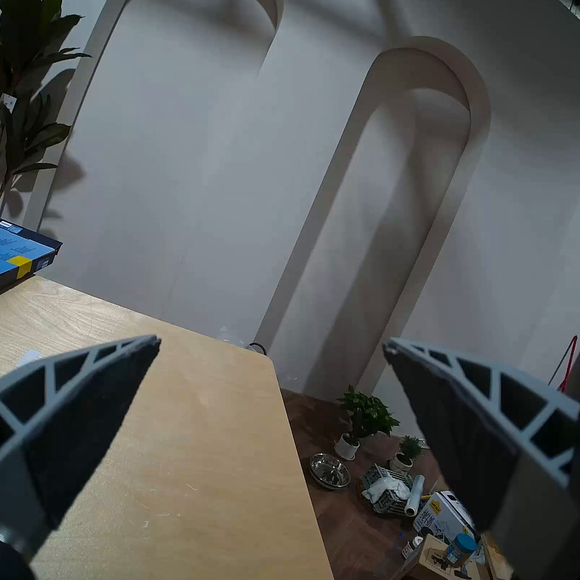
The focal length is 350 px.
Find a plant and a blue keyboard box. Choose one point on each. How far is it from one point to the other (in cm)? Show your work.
Plant: at (368, 412), depth ~ 178.9 cm
Blue keyboard box: at (0, 252), depth ~ 55.6 cm
Difference in the image plane ~ 131.7 cm
Depth difference = 178.9 - 55.6 = 123.3 cm
Distance = sqrt(difference in the image plane**2 + depth difference**2) = sqrt(131.7**2 + 123.3**2) = 180.4 cm
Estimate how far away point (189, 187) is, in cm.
187.2
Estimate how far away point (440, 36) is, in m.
1.731
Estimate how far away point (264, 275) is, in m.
1.806
